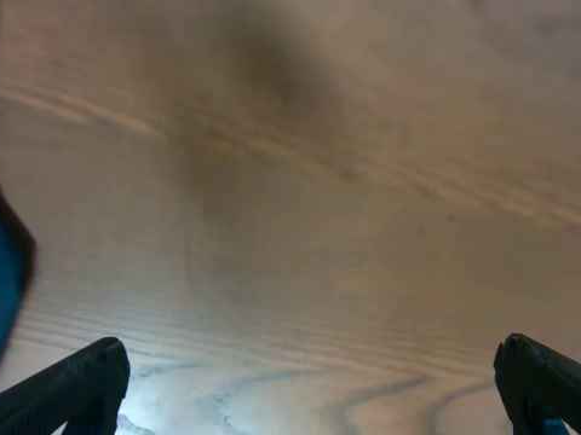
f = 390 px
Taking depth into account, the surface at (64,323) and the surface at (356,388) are 25.3 cm apart.
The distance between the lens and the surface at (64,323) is 31.4 cm.
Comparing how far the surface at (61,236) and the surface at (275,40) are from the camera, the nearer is the surface at (61,236).
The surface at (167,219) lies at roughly 34.0 cm from the camera.
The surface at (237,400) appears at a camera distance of 33.7 cm.
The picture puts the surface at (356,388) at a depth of 36.2 cm.
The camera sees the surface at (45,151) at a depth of 32.4 cm.
